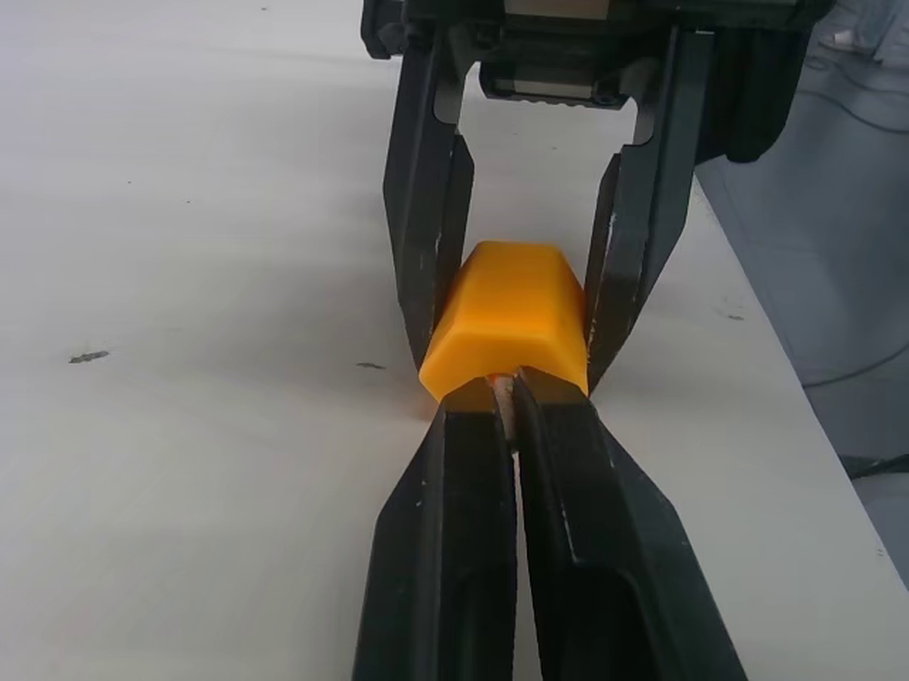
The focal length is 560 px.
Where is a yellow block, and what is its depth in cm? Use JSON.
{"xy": [513, 315], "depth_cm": 10.2}
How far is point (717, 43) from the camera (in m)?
0.106
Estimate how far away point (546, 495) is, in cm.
6.5
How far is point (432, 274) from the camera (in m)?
0.108
